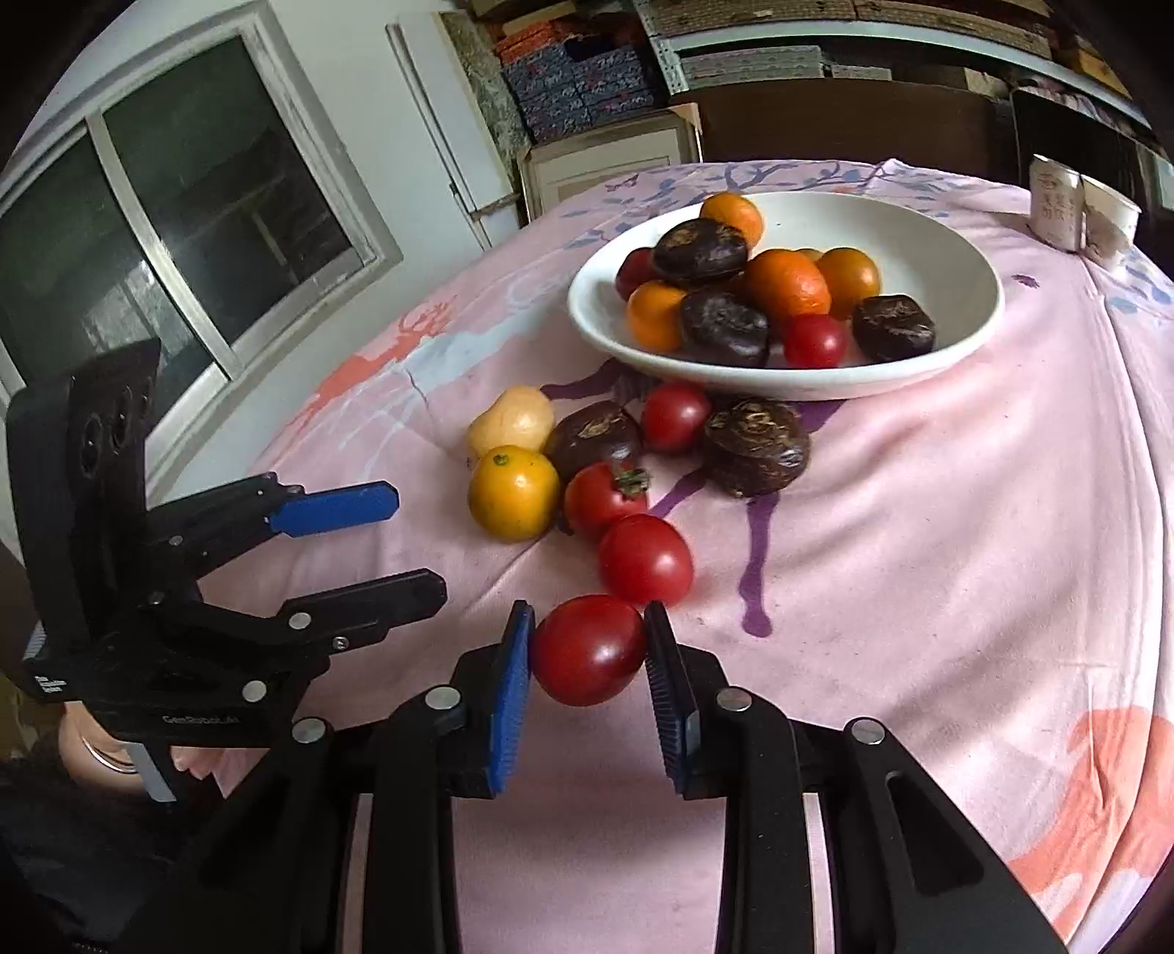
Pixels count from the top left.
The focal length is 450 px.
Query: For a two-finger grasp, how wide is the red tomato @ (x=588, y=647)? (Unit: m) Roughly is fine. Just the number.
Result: 0.03
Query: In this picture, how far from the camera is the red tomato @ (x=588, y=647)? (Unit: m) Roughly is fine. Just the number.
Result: 0.11
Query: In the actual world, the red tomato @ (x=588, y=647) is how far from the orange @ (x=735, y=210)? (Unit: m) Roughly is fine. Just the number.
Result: 0.29
